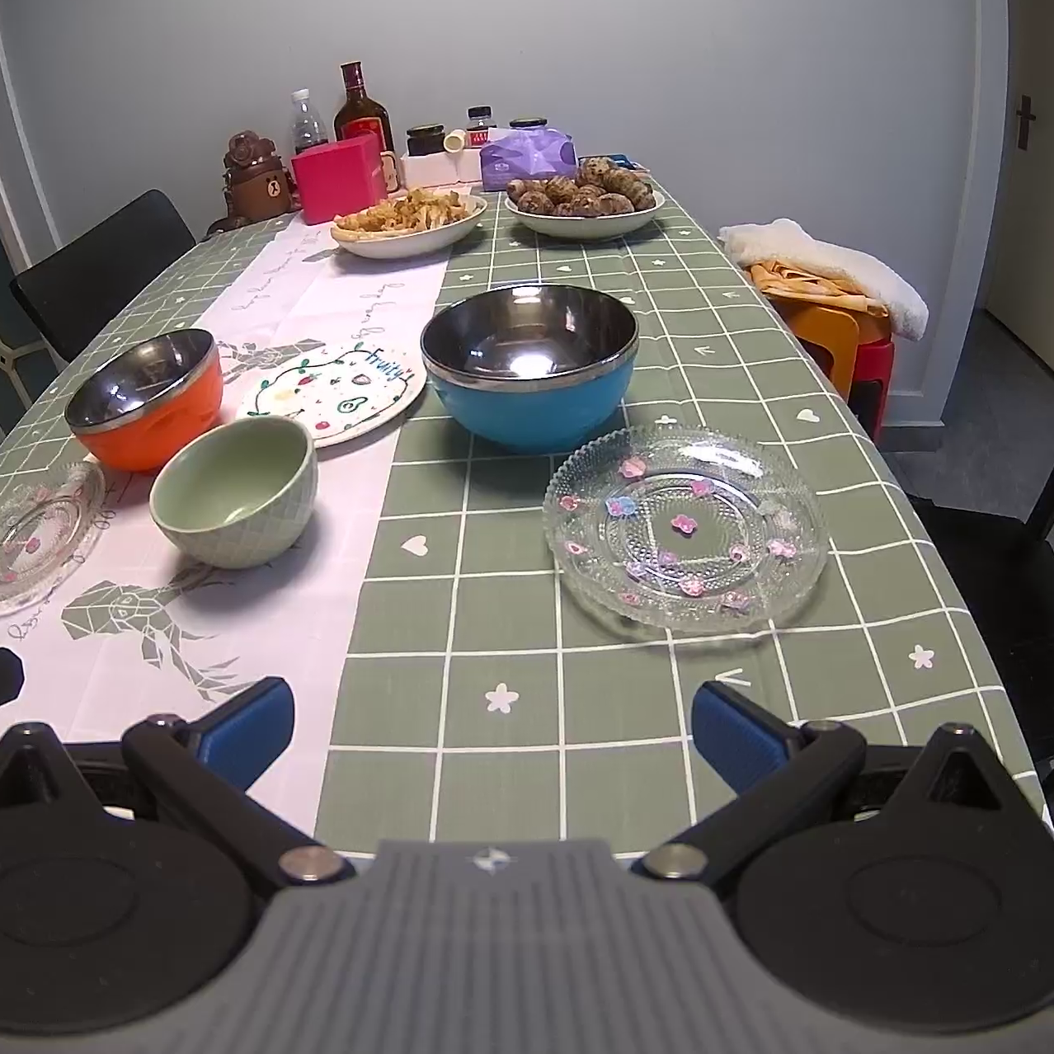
Query: Can you tell me whether the orange steel-lined bowl near (154, 404) or the pink box is closer to the camera?
Result: The orange steel-lined bowl is closer to the camera.
Query: I need the width of the blue steel-lined bowl near (529, 392). (in centimetres)
Result: About 11.2 cm, judging by the image.
